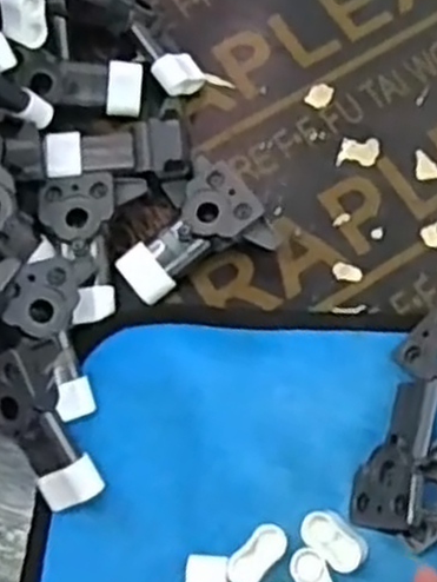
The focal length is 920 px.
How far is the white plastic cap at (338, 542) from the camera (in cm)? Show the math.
Opposite edges: (305, 516), (361, 565)
Actual size: about 2.9 cm
Size in the image = sqrt((361 - 305)^2 + (565 - 516)^2) = 74 px
Depth = focal length * actual size / size in the image = 920 * 2.9 / 74 = 36.1 cm
